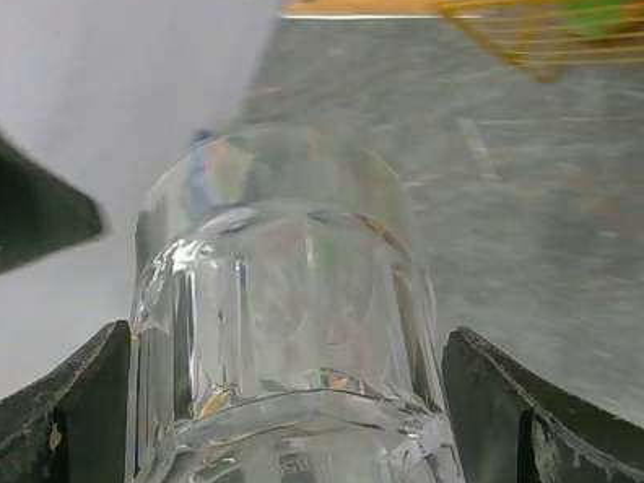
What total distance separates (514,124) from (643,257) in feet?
0.443

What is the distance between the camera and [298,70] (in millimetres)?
679

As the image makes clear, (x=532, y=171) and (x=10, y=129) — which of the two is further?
(x=10, y=129)

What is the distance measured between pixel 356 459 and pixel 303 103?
56.8cm

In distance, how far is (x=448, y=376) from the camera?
0.492ft

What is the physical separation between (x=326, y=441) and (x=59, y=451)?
4.5 cm

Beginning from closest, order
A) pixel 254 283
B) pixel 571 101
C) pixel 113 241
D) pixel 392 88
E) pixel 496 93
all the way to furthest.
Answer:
pixel 254 283 → pixel 571 101 → pixel 496 93 → pixel 392 88 → pixel 113 241

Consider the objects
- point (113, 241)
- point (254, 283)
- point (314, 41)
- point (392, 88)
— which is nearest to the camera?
point (254, 283)

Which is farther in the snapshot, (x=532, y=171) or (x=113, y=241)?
(x=113, y=241)

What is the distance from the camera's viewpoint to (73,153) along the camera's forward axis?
72.6 cm

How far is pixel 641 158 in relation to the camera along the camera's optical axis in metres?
0.368

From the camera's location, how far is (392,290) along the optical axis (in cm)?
13.5

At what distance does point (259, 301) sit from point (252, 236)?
0.65 inches

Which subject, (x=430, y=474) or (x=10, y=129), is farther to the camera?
(x=10, y=129)

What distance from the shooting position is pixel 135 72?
73.9 centimetres

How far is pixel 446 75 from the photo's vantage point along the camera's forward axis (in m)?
0.506

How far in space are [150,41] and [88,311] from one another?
0.337m

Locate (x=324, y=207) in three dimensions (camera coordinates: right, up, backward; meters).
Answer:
(0.000, 0.008, -0.144)

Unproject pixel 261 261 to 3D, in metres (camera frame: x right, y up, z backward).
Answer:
(-0.012, -0.004, -0.128)

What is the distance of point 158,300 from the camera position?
5.11 inches

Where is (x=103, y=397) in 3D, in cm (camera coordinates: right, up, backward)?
(-4.0, -2.9, -11.4)

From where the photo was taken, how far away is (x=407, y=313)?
135mm
